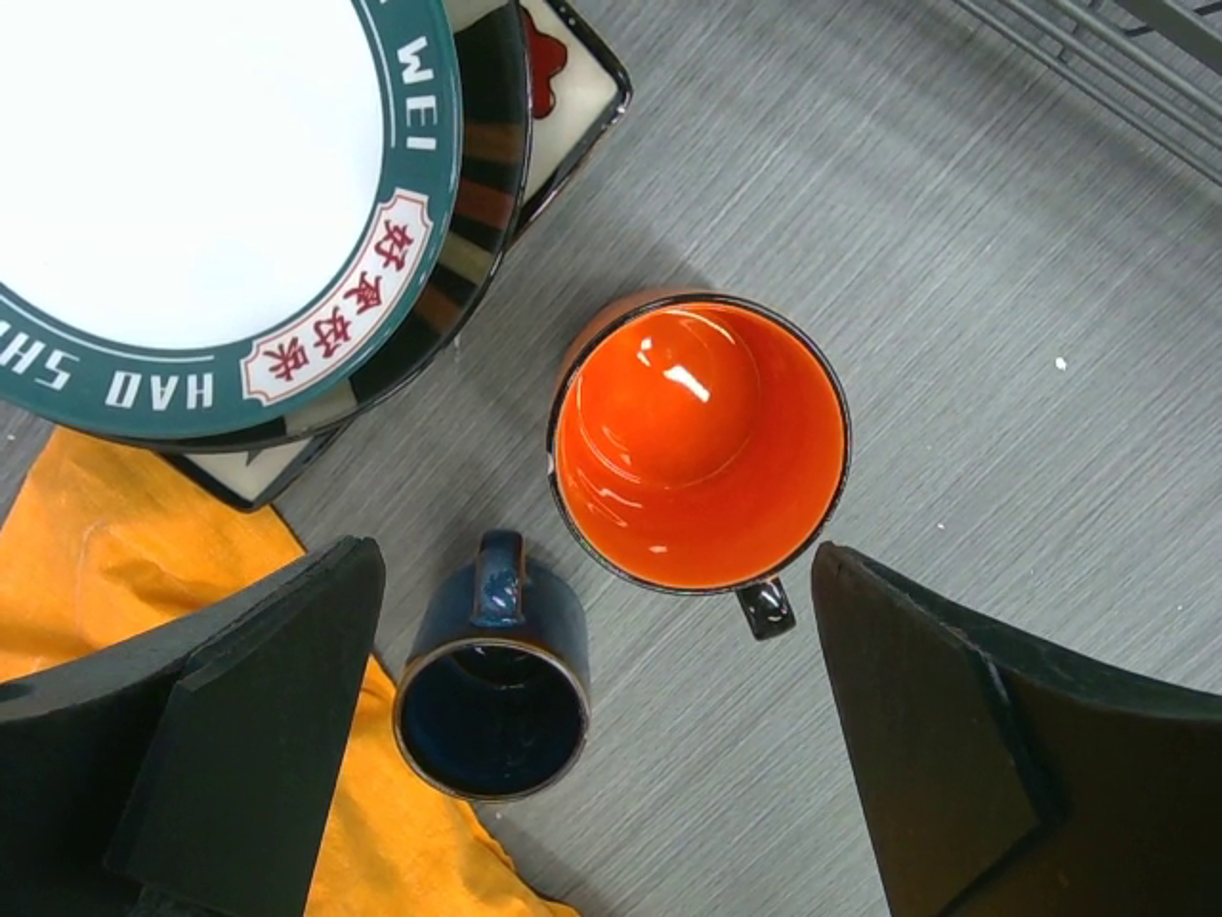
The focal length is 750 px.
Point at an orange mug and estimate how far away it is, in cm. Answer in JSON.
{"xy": [697, 428], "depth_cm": 29.3}
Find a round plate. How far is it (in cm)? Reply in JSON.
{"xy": [226, 195], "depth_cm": 23.9}
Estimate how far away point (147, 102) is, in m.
0.230
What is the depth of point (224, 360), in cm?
24.9
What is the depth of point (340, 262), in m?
0.244
